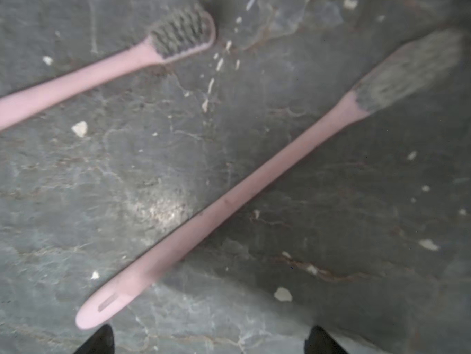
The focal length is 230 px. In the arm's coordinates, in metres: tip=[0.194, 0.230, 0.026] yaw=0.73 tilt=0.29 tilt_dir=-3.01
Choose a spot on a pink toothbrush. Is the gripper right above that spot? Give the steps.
Pink toothbrush: at (426, 58)
Spot straight below the gripper: (224, 304)
Error right in the image: about 0.059 m
Error up in the image: about 0.095 m
Image right, in the arm's axes = (cos(yaw), sin(yaw)) = (cos(0.73), sin(0.73)) = (0.745, 0.667)
Image up, in the arm's axes = (-sin(yaw), cos(yaw)) = (-0.667, 0.745)
Move = error right * image right + error up * image up = 0.059 * (0.745, 0.667) + 0.095 * (-0.667, 0.745) = (-0.019, 0.110) m
New position = tip + move = (0.194, 0.230) + (-0.019, 0.110) = (0.175, 0.340) m
Length of the move = sqrt((-0.019)^2 + 0.110^2) = 0.112 m
Lined up (within 0.02 m)? 0.112 >= 0.02, so no
